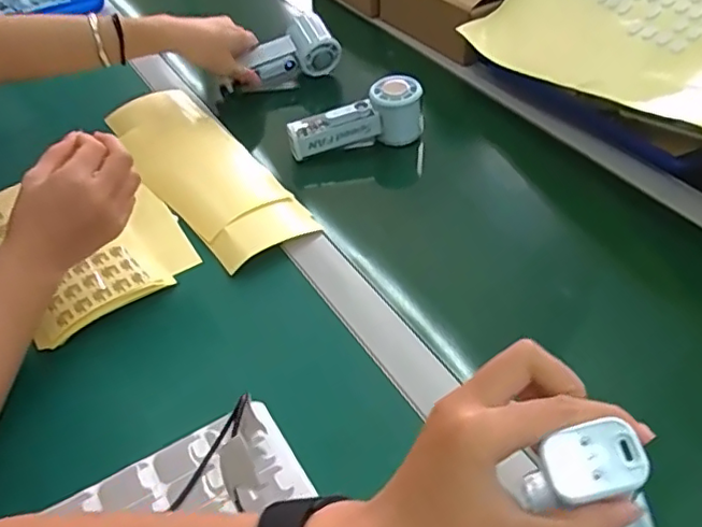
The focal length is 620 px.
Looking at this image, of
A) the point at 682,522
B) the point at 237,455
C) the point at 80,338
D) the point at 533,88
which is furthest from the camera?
the point at 682,522

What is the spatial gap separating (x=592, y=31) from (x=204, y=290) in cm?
49.7

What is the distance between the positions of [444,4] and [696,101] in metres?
0.365

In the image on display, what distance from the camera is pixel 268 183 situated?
76.2 cm

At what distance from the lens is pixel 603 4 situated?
0.688 metres

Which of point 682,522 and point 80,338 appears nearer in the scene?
point 80,338

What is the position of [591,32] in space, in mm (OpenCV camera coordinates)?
(265, -253, 666)

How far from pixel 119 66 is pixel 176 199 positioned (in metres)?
0.160

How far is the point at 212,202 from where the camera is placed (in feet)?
2.496

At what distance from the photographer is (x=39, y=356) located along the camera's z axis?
508mm

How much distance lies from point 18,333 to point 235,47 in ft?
1.462

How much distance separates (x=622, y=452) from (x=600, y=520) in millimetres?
29

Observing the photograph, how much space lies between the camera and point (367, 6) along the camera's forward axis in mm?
918

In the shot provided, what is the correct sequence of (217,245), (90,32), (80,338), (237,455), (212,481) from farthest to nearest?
(90,32) > (217,245) > (80,338) > (212,481) > (237,455)

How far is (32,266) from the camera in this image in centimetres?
47.8

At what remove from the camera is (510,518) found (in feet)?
0.845

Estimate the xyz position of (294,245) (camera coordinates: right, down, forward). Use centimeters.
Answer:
(-5.2, -1.6, 57.4)

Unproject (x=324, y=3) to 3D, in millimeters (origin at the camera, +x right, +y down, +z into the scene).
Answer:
(-43, -418, 997)

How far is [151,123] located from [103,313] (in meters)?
0.288

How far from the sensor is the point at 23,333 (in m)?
0.477

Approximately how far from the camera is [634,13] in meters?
0.653

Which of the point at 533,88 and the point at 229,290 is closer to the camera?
the point at 229,290

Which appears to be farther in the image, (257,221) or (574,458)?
(257,221)
